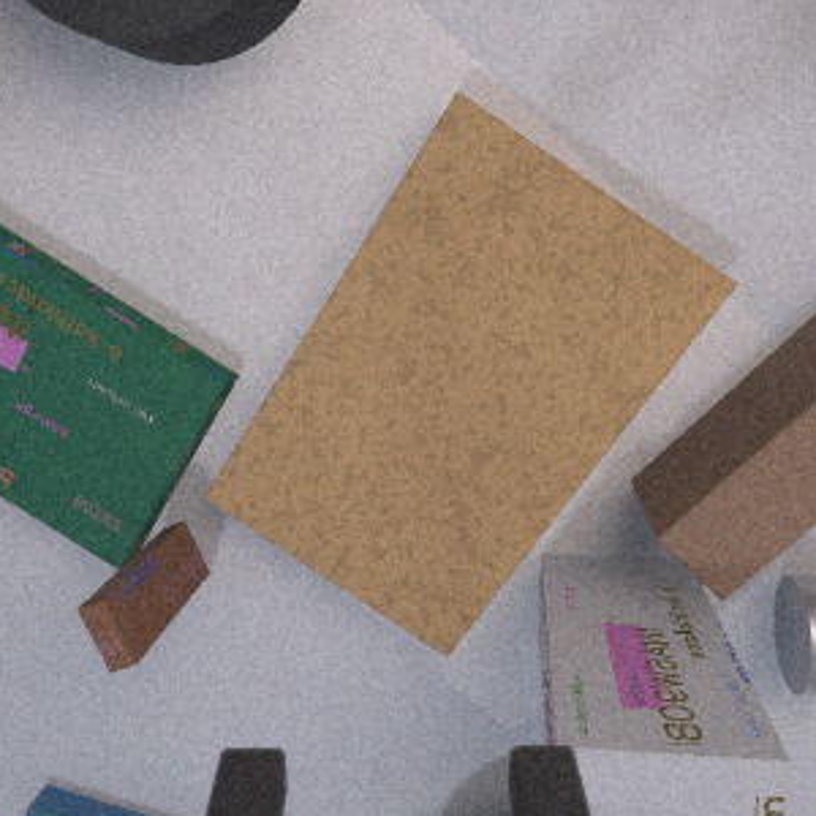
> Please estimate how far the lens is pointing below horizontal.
75 deg
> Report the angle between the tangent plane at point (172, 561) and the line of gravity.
0 deg
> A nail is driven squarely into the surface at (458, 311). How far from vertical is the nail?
0 deg
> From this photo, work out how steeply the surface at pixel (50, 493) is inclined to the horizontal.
0 deg
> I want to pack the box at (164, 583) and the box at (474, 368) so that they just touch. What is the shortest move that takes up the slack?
2.7 centimeters
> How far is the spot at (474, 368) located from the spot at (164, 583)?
15.3 centimeters
